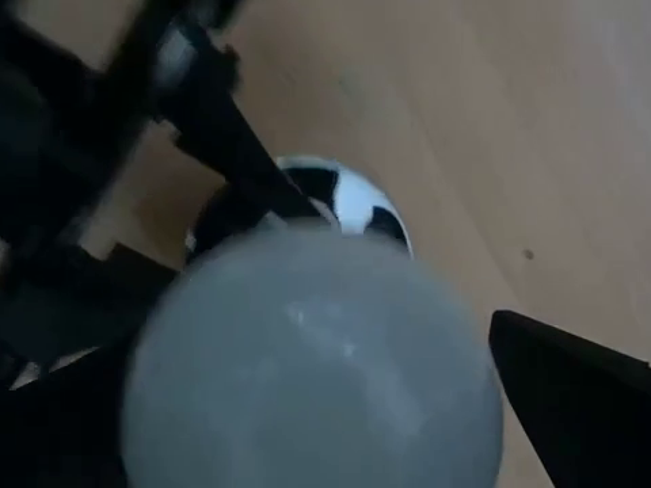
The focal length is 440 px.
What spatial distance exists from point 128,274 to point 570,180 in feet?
0.635

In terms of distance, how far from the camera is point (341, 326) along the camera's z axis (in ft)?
0.217

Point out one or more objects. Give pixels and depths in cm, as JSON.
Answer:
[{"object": "dome", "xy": [312, 359], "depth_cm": 6.5}]

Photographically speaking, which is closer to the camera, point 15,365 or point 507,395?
point 507,395

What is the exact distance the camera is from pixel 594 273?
0.699 feet

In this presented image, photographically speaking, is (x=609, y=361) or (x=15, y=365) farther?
(x=15, y=365)

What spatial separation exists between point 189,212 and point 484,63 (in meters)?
0.148

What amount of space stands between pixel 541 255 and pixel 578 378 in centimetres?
14.5

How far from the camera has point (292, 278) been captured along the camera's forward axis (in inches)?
2.67

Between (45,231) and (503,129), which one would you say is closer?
(45,231)

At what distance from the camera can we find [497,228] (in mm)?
207

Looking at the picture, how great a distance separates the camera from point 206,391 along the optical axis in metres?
0.064

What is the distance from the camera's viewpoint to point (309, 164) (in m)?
0.194

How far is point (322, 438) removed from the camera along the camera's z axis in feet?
0.213

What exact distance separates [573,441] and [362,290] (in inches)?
1.92

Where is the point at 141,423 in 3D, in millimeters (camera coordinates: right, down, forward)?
(-29, 28, 66)

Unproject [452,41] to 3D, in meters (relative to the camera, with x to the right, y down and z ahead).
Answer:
(0.056, -0.090, 0.198)

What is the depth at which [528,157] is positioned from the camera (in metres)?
0.205
